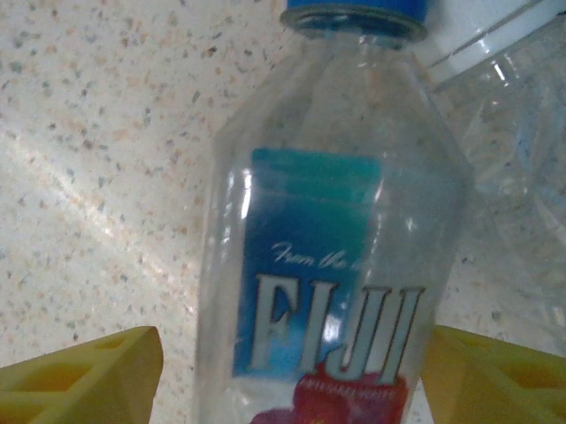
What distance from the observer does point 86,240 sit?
12.1 centimetres

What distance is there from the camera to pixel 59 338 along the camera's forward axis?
0.135m

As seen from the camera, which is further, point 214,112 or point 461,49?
point 214,112

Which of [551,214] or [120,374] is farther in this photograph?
[551,214]

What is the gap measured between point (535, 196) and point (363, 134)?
0.283ft

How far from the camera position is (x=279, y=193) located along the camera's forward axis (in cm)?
6.3

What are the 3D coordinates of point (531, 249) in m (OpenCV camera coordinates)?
(0.088, 0.012, 0.121)

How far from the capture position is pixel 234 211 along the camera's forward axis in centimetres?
6.7

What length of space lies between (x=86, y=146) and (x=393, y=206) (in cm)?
9.9

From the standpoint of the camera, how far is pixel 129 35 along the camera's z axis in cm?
10.1

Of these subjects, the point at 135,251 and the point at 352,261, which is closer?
the point at 352,261

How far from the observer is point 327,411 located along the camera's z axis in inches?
2.90

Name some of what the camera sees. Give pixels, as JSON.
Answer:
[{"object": "blue-capped water bottle", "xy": [327, 266]}]

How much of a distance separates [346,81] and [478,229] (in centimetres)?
8.1

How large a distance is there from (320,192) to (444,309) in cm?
9.5

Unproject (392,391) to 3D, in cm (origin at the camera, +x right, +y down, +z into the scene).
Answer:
(2.3, 3.8, 7.3)

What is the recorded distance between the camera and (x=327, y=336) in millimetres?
69

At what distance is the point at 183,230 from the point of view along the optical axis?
0.120m
